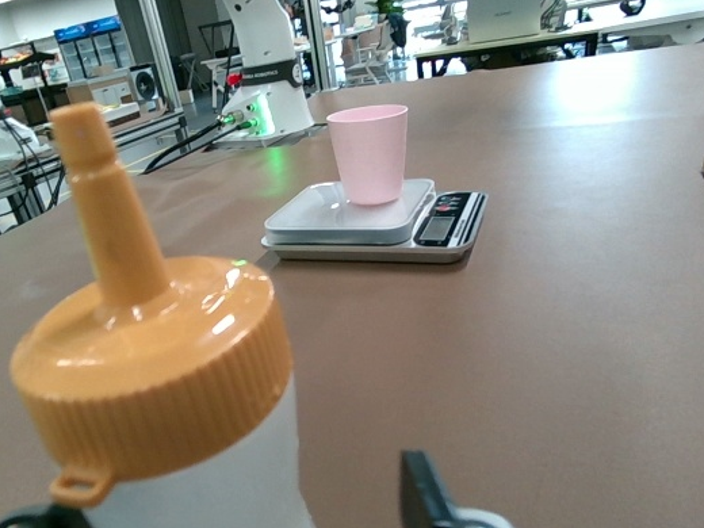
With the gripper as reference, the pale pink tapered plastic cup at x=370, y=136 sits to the right.
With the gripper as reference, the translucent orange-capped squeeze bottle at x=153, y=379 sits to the left.
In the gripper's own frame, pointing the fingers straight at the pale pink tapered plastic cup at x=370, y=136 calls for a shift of 7.4 centimeters right and 14.6 centimeters up.
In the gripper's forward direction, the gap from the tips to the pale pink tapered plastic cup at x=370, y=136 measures 31.9 centimeters.
